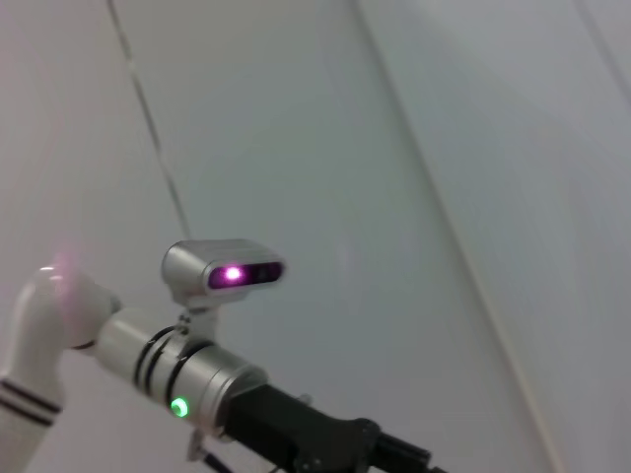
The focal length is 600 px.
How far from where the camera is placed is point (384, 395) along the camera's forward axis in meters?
0.783

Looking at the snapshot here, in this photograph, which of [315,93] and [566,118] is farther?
[315,93]

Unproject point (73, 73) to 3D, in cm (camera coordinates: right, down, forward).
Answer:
(-34.8, -23.1, 84.4)

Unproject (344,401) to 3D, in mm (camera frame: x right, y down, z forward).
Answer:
(29, 212, 775)

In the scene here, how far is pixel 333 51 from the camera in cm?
90.3

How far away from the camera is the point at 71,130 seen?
819 millimetres

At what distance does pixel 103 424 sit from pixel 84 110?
1.371 ft

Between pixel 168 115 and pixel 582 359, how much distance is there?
0.618 meters

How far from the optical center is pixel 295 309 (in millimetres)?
795

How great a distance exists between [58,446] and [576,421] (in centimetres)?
61.4

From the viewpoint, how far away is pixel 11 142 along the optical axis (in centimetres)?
80.6

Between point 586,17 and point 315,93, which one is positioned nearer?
point 586,17

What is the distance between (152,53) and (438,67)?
40.6 cm

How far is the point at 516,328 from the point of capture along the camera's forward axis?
78.0 cm

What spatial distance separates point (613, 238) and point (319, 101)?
0.447 meters

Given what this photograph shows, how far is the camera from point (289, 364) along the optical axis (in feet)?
2.546

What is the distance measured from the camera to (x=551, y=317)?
2.340 ft

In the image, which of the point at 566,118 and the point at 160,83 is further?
the point at 160,83

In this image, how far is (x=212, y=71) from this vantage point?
86.9 centimetres

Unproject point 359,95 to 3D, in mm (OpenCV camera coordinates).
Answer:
(55, -212, 887)

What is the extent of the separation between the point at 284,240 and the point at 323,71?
26.9cm
